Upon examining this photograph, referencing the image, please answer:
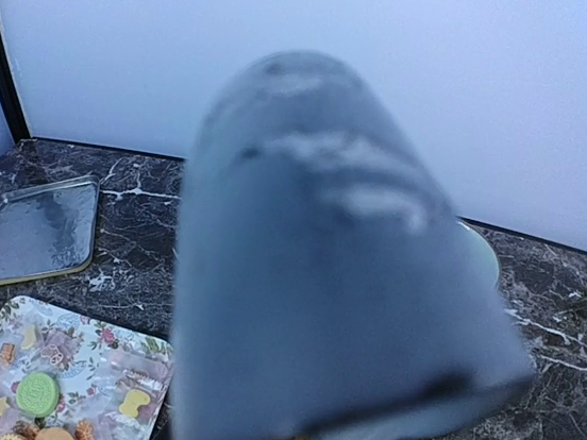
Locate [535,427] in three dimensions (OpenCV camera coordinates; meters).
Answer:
(0.246, 0.202, 0.267)

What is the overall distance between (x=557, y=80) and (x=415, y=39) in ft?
0.639

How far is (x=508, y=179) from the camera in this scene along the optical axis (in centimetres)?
46.2

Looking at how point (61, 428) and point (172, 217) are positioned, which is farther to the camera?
point (172, 217)

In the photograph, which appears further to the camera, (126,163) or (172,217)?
(126,163)

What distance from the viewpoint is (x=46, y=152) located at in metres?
0.548

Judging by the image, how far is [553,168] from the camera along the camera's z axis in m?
0.431

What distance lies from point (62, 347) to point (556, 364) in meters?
0.531

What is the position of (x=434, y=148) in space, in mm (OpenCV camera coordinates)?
(192, -97, 466)

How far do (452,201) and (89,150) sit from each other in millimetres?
599

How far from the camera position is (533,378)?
0.309 metres

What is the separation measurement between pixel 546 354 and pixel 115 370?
1.493 feet

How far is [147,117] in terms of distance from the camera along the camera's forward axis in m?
0.537

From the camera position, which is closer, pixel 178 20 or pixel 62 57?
pixel 178 20

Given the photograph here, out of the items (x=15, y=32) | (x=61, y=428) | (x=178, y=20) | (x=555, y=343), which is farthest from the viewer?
(x=15, y=32)

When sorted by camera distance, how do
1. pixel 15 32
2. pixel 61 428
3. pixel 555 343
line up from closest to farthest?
pixel 61 428 < pixel 555 343 < pixel 15 32

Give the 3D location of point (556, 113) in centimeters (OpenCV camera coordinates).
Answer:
(35.0, -14.2, 38.3)

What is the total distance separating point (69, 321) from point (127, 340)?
0.233 feet

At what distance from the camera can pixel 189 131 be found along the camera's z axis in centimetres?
53.8

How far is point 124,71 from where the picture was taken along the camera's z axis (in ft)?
1.612

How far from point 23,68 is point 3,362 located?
0.553 metres

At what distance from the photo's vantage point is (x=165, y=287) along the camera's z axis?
1.199 feet

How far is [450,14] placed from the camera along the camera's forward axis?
1.154ft
